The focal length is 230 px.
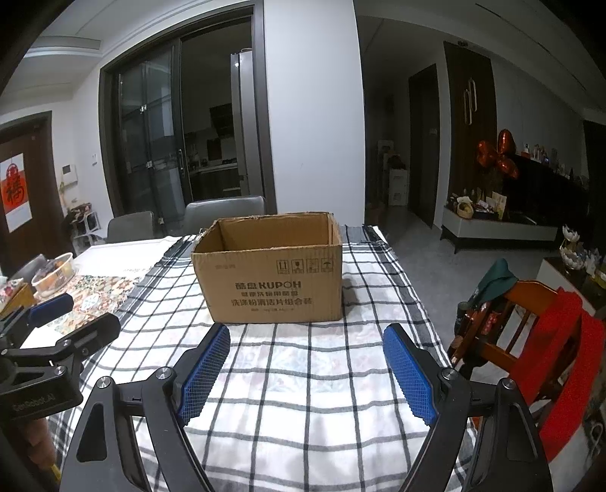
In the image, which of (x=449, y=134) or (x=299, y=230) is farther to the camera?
(x=449, y=134)

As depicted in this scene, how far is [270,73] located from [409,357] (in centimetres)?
160.0

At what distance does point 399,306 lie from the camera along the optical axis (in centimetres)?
41.9

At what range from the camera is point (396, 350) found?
103 mm

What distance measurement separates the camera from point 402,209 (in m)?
3.31

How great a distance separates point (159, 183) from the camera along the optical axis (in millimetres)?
1583

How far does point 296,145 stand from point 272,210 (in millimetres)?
477

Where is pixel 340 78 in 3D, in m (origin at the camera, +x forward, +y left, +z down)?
(1.103, -0.212, -1.124)

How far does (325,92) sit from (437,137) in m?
1.79

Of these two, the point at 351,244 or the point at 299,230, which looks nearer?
the point at 299,230

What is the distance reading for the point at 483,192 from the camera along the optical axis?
1.96 meters

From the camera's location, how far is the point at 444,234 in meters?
2.31

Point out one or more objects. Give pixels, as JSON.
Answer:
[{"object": "plastic bowl", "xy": [57, 269]}]

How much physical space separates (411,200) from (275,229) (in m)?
3.37

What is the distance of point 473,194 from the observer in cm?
199.1

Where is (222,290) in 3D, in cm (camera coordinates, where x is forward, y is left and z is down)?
(36.3, 13.7, 5.0)

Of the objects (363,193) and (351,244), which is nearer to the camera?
(351,244)

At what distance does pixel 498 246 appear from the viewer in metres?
2.06
